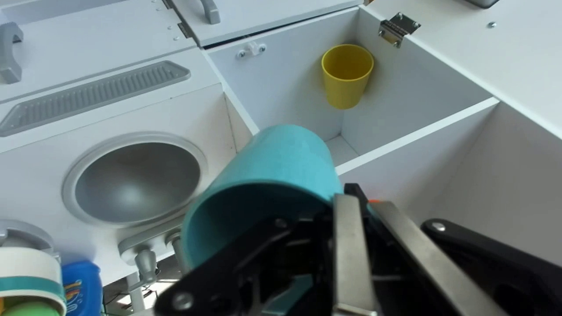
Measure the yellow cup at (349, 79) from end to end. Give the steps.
Real span ≈ 9.9 cm
Endpoints: (345, 44), (353, 106)
Apparent span = √((353 - 345)² + (106 - 44)²) = 63 px
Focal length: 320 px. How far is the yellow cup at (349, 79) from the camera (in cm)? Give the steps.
Depth = focal length × real span / apparent span = 320 × 9.9 / 63 = 50.3 cm
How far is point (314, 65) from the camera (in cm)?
51.3
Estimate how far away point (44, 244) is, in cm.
37.4
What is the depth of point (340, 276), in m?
0.08
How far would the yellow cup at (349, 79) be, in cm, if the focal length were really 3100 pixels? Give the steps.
Depth = focal length × real span / apparent span = 3100 × 9.9 / 63 = 487.1 cm
